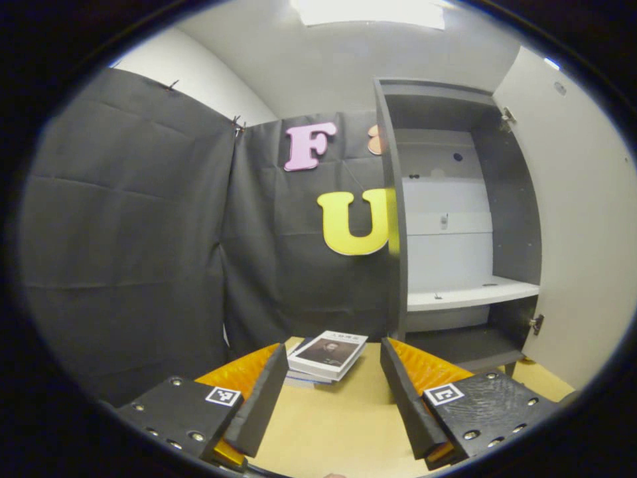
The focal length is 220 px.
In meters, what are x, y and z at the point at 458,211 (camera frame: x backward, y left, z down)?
(-0.618, -0.485, -0.111)

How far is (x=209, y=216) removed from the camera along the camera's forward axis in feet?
3.16

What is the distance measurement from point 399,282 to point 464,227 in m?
0.42

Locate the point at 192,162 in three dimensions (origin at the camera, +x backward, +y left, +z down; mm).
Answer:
(-851, 627, -423)

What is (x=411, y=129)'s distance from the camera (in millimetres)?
680

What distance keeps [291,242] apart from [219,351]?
0.75 metres

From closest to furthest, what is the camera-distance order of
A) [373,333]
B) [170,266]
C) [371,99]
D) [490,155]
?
[490,155] → [170,266] → [373,333] → [371,99]

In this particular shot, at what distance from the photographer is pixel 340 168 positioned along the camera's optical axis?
100.0 cm

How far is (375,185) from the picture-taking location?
94.1 cm

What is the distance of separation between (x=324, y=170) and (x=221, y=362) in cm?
124.8

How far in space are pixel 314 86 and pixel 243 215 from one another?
1960mm

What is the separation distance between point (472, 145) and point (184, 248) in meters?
1.32

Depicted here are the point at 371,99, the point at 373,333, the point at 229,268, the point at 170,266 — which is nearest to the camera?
the point at 170,266

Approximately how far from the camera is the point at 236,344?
3.256 ft

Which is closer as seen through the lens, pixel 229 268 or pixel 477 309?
pixel 477 309

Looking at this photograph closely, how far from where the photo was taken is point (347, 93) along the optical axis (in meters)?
1.88

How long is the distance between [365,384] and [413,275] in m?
0.44

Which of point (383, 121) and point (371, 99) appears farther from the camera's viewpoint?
point (371, 99)

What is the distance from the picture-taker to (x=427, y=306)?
35.6cm

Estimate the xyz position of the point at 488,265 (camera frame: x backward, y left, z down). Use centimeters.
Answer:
(-56.8, -59.7, 10.8)

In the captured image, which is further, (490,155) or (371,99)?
(371,99)

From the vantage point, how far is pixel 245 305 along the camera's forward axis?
1003mm

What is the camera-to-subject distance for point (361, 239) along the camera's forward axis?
919mm
